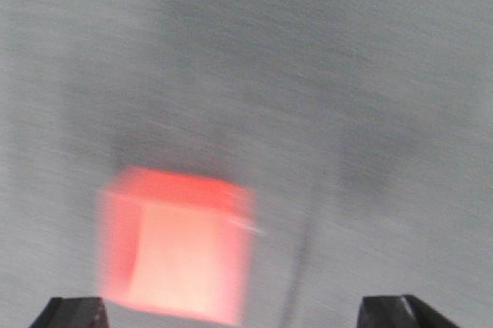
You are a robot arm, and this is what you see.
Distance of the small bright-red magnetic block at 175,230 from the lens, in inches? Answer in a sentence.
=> From where the picture was taken, the small bright-red magnetic block at 175,230 is about 5.8 in away.
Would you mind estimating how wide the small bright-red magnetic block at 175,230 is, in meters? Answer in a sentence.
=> The small bright-red magnetic block at 175,230 is roughly 0.052 m across.
